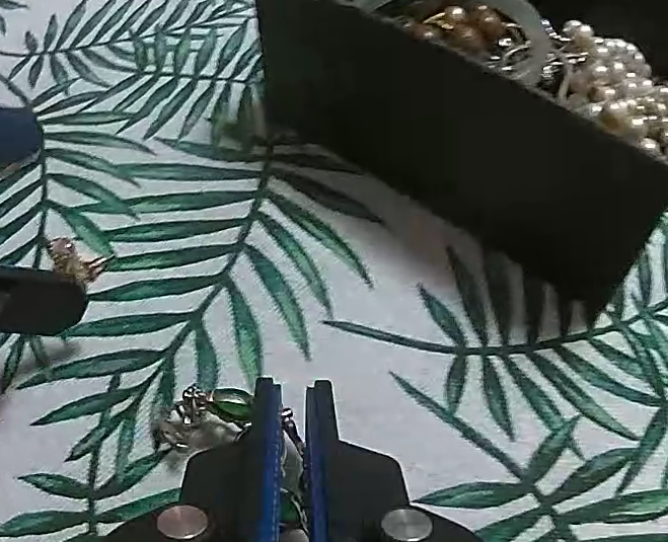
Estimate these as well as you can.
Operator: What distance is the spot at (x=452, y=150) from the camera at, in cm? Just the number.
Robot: 16.0
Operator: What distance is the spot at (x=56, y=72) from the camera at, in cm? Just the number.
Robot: 22.4
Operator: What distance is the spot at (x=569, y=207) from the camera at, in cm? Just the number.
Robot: 14.5
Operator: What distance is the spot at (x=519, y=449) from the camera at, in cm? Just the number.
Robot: 14.2
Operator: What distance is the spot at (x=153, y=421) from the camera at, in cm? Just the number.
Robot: 14.5
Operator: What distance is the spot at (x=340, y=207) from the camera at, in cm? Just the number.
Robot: 18.5
